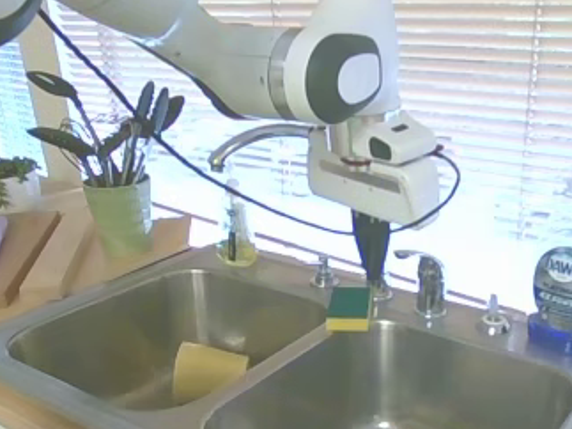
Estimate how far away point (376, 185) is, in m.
0.80
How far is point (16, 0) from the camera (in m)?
0.34
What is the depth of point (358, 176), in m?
0.82
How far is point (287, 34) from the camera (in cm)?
67.5
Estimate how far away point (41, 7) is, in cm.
36.1
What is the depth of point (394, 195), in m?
0.78
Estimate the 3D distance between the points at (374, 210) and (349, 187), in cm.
4.7
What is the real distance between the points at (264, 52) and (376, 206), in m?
0.22
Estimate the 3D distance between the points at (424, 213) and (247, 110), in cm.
22.0
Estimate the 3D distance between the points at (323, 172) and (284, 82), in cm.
21.4
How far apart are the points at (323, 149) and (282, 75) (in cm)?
19.2
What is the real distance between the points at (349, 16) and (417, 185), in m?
0.18
